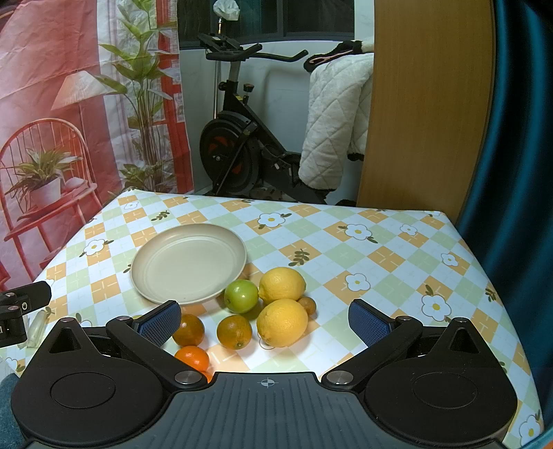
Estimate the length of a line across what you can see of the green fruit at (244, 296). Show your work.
True span ≈ 4.5 cm
Edge pixels: (224, 296), (258, 296)
Span in the image = 258 - 224 = 34 px
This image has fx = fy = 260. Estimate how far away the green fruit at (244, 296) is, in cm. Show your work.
Distance = focal length · true span / span in the image = 260 · 4.5 / 34 = 34.4 cm
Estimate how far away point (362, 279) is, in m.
0.394
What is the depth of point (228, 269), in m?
0.417
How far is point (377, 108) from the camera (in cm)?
55.8
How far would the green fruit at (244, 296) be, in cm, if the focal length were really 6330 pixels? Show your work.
Distance = focal length · true span / span in the image = 6330 · 4.5 / 34 = 837.8 cm
